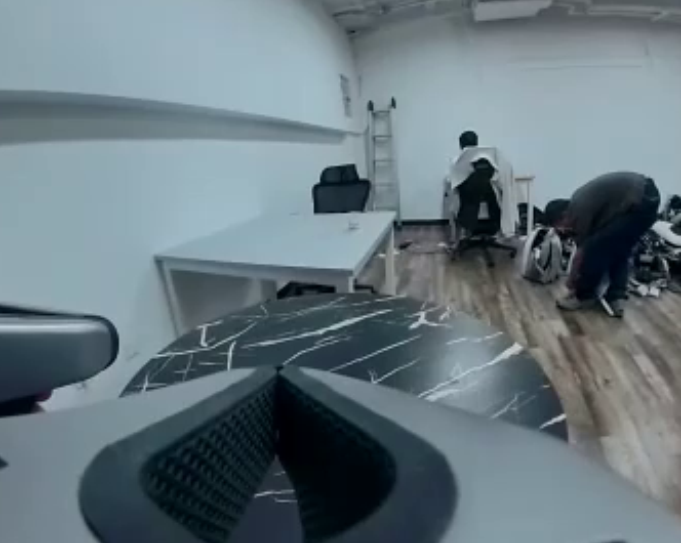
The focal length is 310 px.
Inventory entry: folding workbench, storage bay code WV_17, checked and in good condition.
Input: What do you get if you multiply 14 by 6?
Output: Multiplying 14 by 6 gives 84.
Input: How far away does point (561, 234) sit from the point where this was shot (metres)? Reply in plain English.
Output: Maybe 2.53 m.
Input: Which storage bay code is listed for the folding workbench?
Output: The storage bay code listed for the folding workbench is WV_17.
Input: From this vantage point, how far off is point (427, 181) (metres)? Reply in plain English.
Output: Approximately 4.34 m.
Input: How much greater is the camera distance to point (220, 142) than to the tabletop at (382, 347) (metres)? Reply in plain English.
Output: Around 1.02 m, I think.
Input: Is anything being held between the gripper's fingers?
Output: Nothing that I can see
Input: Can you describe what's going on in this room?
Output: This is a white-walled room with a wood-look floor, a round dark table with white streaks in front and a pale rectangular table behind it. One person sits at a desk near the back wall, while another bends over beside a bag and a pile of clutter on the right. A ladder and an empty black office chair are also toward the back.
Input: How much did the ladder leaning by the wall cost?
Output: The photo doesn't show what the ladder cost, so I can't tell.
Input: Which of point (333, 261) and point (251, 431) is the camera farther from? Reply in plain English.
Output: My answer is point (333, 261).
